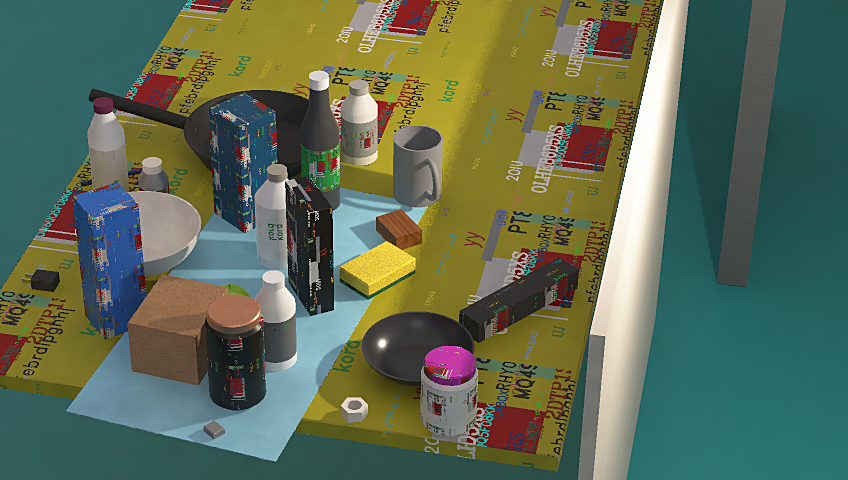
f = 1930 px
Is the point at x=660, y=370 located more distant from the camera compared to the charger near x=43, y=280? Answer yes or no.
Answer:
yes
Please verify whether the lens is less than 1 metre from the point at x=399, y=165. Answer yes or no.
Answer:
no
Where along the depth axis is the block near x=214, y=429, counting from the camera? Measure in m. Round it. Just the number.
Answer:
2.6
